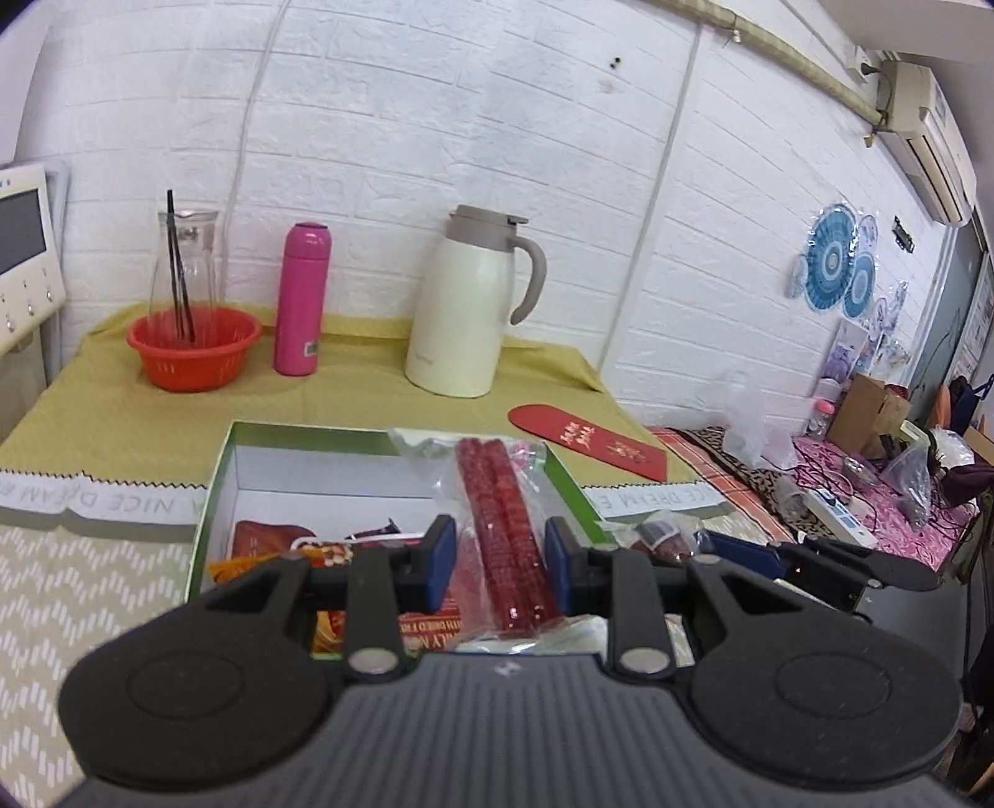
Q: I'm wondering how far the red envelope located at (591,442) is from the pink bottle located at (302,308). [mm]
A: 421
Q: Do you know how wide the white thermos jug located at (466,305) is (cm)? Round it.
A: 15
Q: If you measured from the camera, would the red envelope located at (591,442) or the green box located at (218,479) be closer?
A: green box
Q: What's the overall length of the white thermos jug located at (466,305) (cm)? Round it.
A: 26
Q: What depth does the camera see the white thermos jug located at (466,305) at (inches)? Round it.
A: 24
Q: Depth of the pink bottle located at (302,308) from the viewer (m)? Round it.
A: 0.54
